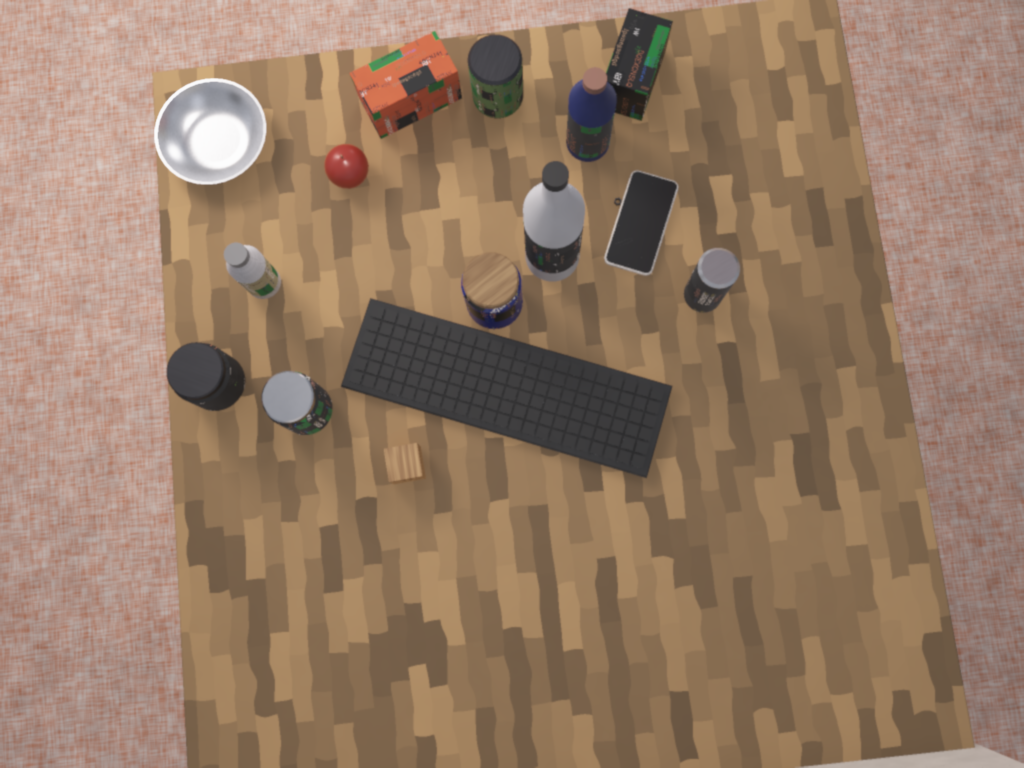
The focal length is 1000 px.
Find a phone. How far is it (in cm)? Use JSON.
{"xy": [641, 223], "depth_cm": 139.7}
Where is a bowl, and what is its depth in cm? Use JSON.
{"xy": [210, 131], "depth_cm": 144.4}
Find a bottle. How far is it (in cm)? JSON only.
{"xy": [590, 116], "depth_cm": 128.6}
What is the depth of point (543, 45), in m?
1.457
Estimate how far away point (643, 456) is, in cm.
133.1
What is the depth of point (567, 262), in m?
1.322
